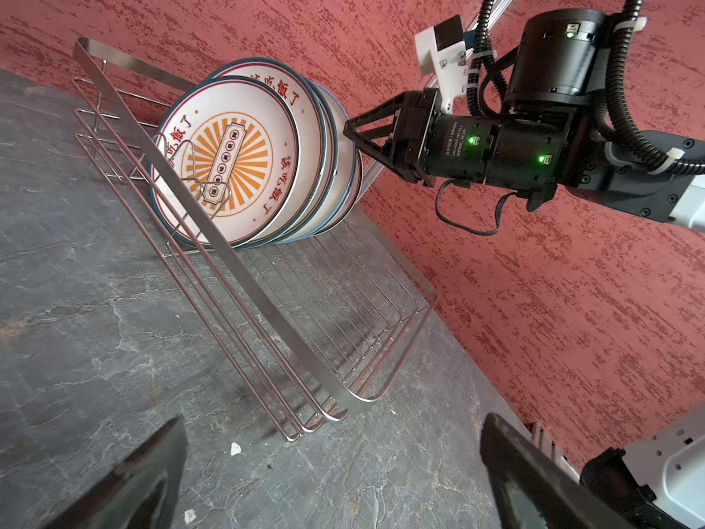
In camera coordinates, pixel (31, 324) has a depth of 189 millimeters.
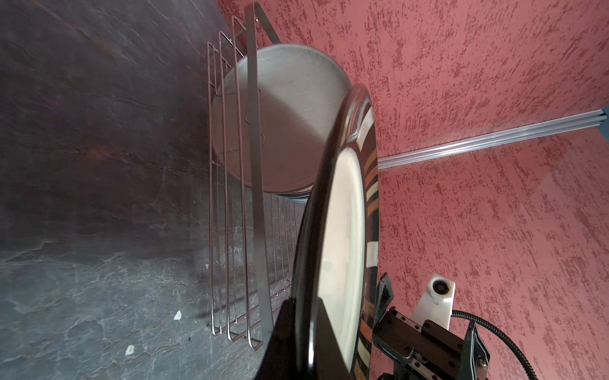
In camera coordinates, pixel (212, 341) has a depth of 270 millimeters.
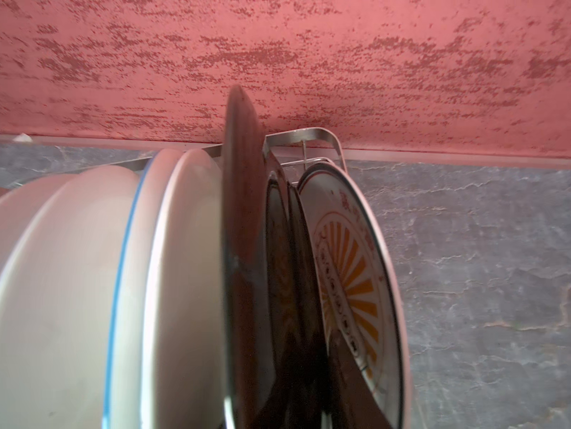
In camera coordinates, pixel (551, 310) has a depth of 232 millimeters.
